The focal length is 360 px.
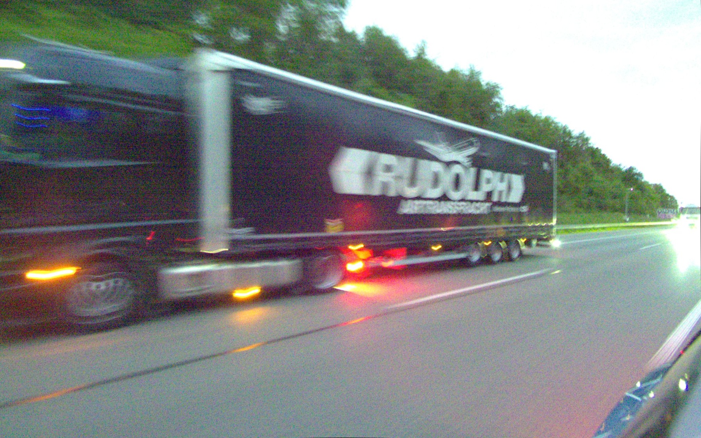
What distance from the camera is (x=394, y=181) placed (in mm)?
8159

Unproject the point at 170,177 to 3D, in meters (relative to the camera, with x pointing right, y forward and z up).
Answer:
(-2.52, 5.21, 0.51)

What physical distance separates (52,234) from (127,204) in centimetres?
88

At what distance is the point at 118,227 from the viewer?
189 inches

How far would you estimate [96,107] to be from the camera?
470 centimetres

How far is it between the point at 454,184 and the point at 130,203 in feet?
25.1

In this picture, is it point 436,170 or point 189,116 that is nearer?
point 189,116

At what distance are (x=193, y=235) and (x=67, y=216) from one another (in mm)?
1539

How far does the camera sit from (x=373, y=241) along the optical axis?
7.71 m

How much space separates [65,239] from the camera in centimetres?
447

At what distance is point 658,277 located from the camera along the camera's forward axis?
8.97 meters

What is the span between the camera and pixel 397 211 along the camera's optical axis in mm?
8247

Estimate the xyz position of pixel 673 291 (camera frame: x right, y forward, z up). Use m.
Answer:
(6.52, 7.22, -1.47)

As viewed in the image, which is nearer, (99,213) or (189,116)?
(99,213)

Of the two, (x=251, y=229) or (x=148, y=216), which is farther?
(x=251, y=229)

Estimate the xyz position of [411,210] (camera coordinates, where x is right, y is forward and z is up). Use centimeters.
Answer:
(153, 851, 9)

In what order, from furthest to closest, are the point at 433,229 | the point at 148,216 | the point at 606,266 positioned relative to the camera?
1. the point at 606,266
2. the point at 433,229
3. the point at 148,216

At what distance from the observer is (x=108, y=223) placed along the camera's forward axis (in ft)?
15.6

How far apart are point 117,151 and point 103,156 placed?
2.75 feet

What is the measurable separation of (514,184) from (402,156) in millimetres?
5471

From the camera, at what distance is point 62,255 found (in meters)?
4.53

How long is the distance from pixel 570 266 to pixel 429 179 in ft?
19.1

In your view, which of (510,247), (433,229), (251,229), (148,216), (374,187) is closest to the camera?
(148,216)
